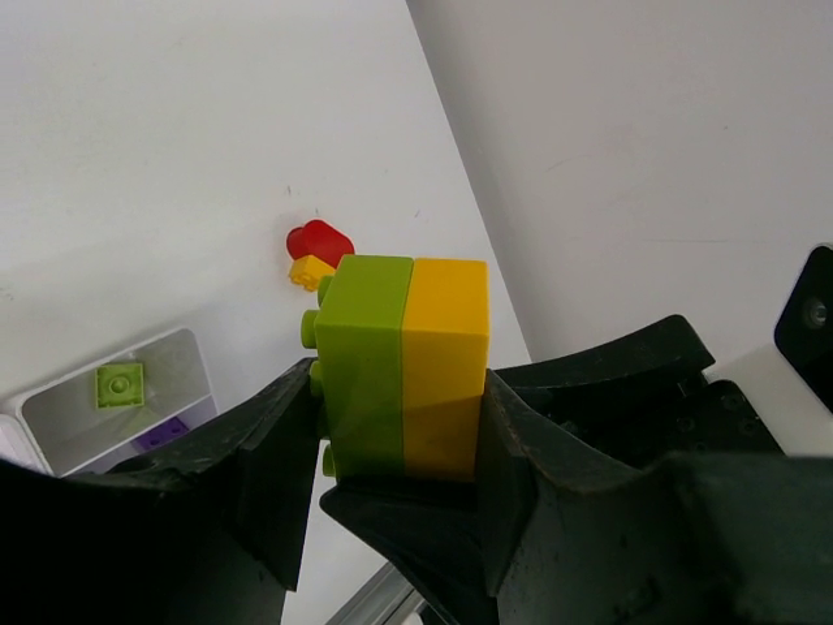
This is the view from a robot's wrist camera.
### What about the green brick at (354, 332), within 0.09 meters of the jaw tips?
Yes

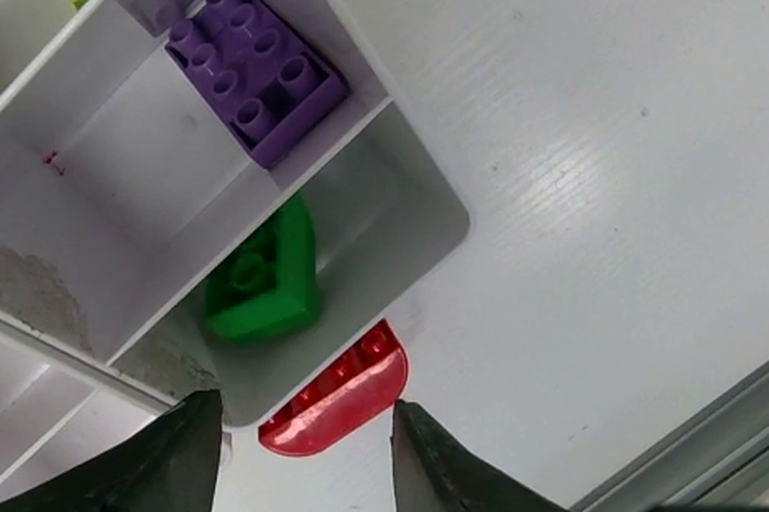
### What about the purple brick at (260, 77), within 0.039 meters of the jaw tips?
No

